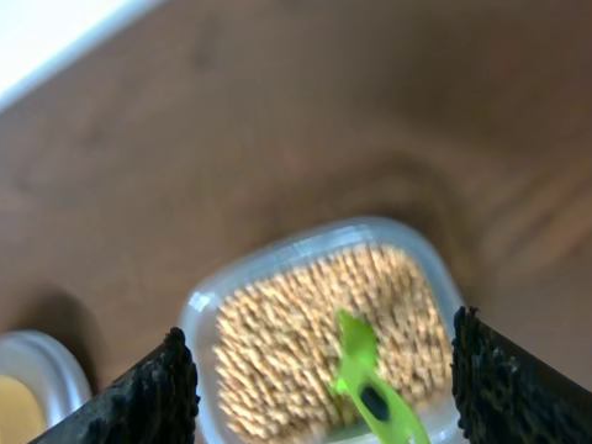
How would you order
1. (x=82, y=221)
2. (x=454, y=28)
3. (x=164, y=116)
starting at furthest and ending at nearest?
(x=82, y=221) > (x=164, y=116) > (x=454, y=28)

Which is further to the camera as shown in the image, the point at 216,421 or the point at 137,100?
the point at 137,100

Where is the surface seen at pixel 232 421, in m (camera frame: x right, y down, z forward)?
(-0.037, 0.118, 0.238)

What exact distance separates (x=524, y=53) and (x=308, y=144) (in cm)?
15.8

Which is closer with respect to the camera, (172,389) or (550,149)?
(172,389)

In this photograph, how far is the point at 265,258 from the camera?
235 mm

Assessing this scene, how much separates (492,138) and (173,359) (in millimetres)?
246

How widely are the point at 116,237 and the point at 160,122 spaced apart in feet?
0.369

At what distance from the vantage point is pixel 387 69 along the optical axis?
0.291 meters

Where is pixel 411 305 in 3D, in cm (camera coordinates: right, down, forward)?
(6.5, 4.7, 22.4)

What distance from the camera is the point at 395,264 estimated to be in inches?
9.00

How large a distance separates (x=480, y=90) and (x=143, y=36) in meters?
0.311

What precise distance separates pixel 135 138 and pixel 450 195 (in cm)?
28.3

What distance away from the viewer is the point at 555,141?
24.3 cm

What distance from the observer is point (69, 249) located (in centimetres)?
39.1

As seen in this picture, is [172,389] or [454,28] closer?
[172,389]

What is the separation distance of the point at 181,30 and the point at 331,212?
0.748 ft

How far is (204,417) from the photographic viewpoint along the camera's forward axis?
233 mm

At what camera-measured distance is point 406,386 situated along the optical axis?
0.217 metres

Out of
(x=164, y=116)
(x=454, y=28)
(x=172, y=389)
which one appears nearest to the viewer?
(x=172, y=389)

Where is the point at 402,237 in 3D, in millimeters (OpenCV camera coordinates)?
(55, 8, 205)

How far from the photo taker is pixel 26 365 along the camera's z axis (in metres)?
0.341

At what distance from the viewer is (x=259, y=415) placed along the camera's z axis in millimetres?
235
